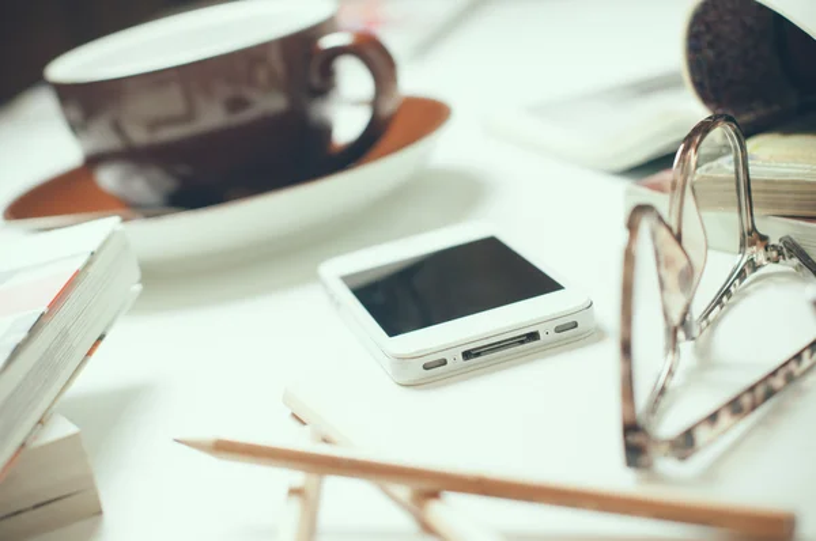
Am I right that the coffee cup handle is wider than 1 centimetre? Yep.
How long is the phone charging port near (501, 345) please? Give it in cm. 2.1 centimetres.
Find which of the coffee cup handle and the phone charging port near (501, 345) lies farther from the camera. The coffee cup handle.
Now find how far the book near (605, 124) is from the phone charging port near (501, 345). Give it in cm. 15.7 centimetres.
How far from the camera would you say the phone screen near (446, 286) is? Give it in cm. 36.9 centimetres.
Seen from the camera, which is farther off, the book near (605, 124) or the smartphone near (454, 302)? The book.
